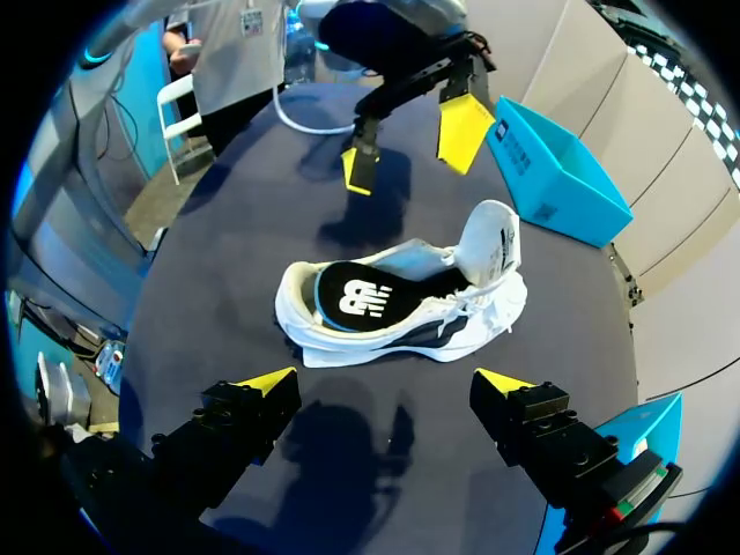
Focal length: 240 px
depth to the black insole at pixel <360, 295>:
200 mm
viewer distance to the point at <468, 150>:
107 mm
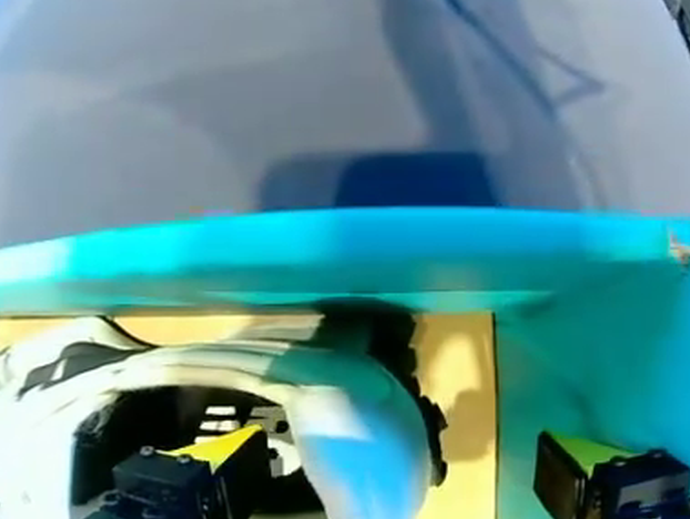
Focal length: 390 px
depth to the white shoe at pixel <355, 468>:
66 mm
viewer distance to the point at <539, 419>:
125 mm
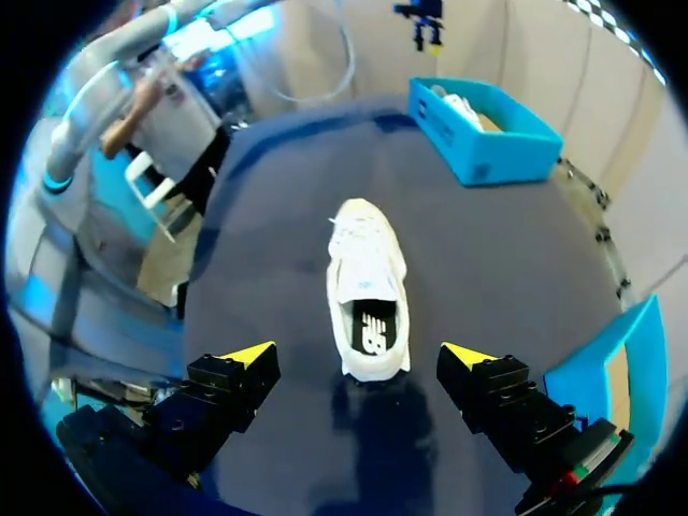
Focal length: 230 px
depth to the shoe at pixel <371, 284>:
249 mm
viewer distance to the point at <345, 257>:
279 mm
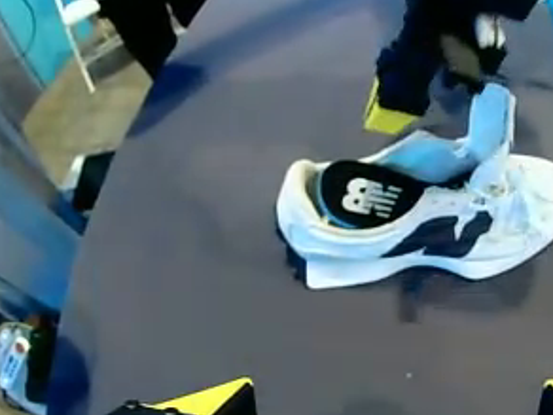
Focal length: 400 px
depth to the shoe at pixel <423, 209>:
279 mm
viewer distance to the point at <309, 376>:
332 mm
